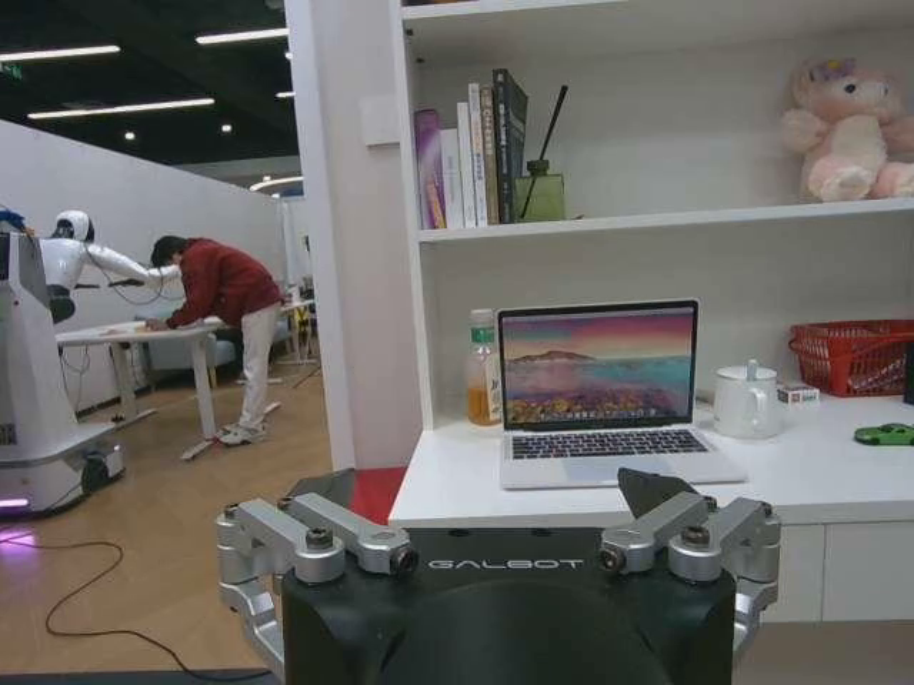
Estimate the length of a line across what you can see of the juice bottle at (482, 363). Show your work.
True size ~ 20.0 cm
Edge pixels: (481, 310), (485, 424)
Size in pixels = sqrt((485 - 481)**2 + (424 - 310)**2) = 114 px
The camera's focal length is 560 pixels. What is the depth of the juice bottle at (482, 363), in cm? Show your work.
Depth = focal length * true size / size in pixels = 560 * 20.0 / 114 = 98.2 cm
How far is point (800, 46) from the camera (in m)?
1.06
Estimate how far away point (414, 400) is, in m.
1.24
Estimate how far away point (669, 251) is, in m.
1.14
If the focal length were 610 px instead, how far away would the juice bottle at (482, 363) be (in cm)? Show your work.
Depth = focal length * true size / size in pixels = 610 * 20.0 / 114 = 107.0 cm
